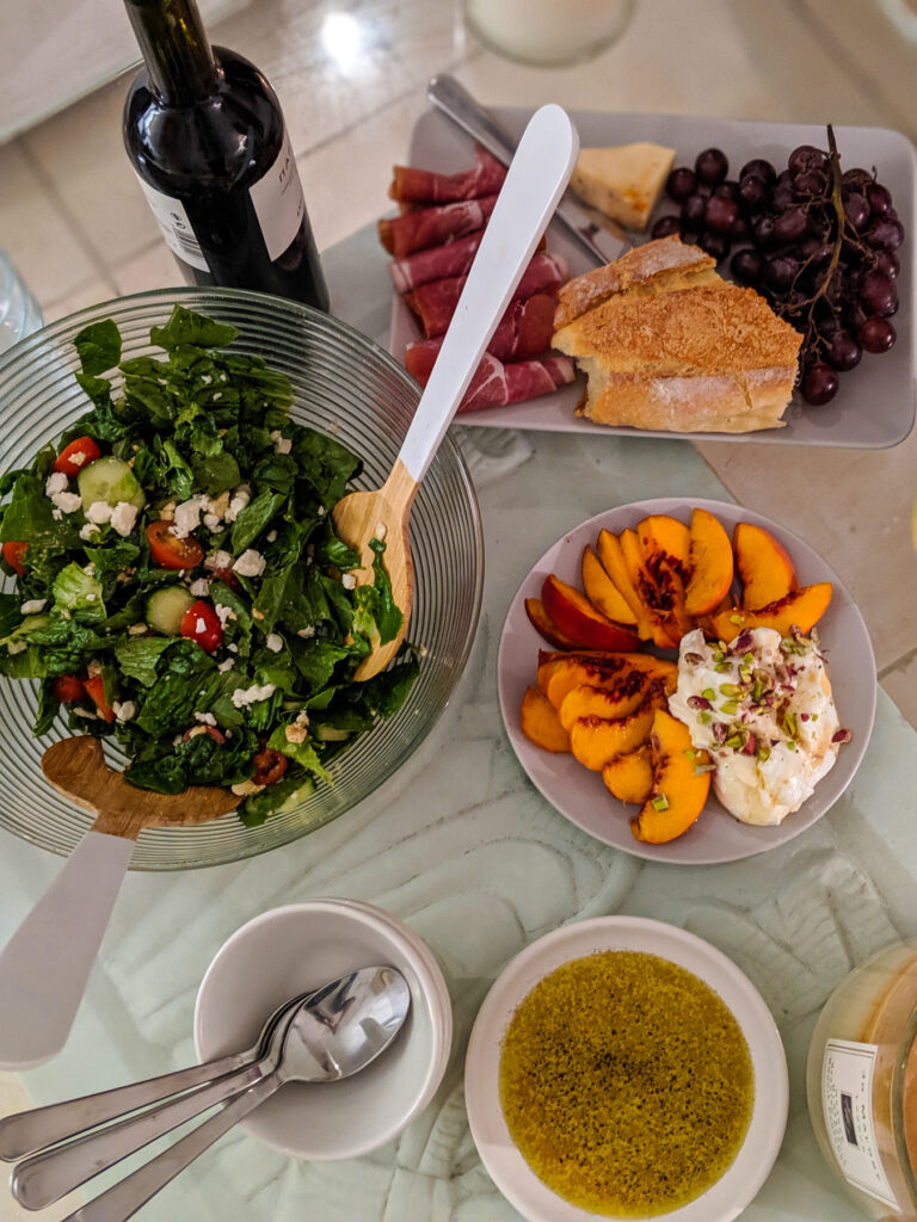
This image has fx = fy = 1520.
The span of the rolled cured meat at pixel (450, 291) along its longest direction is 9.3 centimetres.
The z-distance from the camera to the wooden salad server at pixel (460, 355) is 70.1 centimetres.
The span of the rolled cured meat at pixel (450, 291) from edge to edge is 3.2 centimetres.
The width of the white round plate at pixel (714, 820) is 19.9 centimetres.
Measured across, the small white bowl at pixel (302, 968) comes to 12.7 centimetres.
